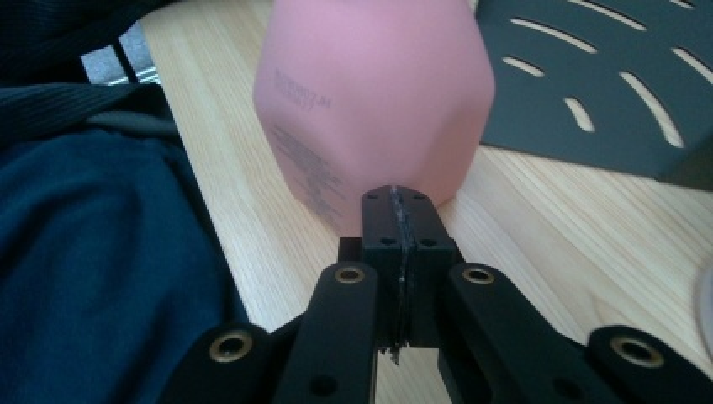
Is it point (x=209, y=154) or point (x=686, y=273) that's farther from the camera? That would be point (x=209, y=154).
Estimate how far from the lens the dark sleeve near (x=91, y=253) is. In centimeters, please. 18.4 cm, roughly.
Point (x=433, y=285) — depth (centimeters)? It's roughly 7.9 cm from the lens.
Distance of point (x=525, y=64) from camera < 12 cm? no
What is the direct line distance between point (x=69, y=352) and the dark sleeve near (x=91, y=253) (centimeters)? Estimated: 4.7 cm.
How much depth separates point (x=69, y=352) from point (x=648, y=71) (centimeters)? 4.9 cm behind.
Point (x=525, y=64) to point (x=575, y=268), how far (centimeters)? The distance is about 12.9 cm.
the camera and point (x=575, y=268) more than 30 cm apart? no
